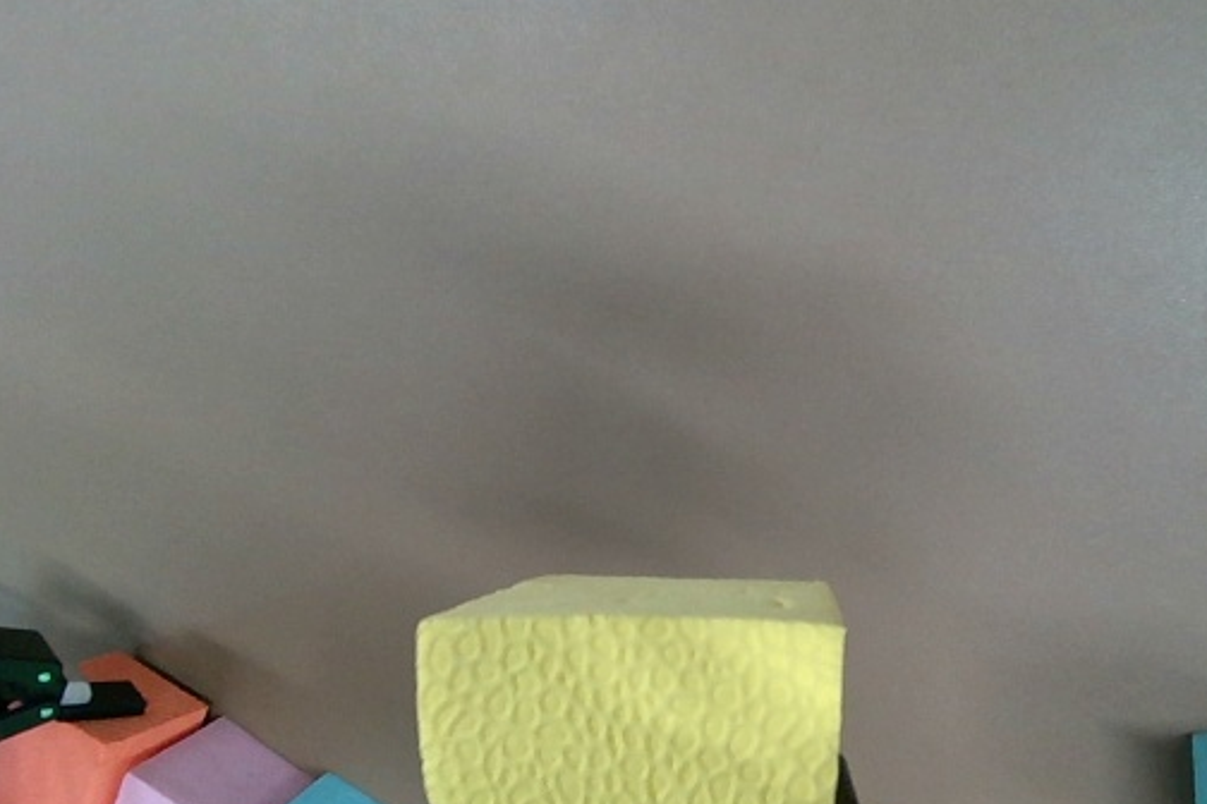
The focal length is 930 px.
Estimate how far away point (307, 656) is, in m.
0.438
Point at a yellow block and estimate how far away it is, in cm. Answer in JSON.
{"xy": [628, 738], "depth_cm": 12.3}
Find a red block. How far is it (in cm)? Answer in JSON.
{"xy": [49, 781], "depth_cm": 41.2}
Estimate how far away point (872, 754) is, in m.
0.376
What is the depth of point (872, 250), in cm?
33.5
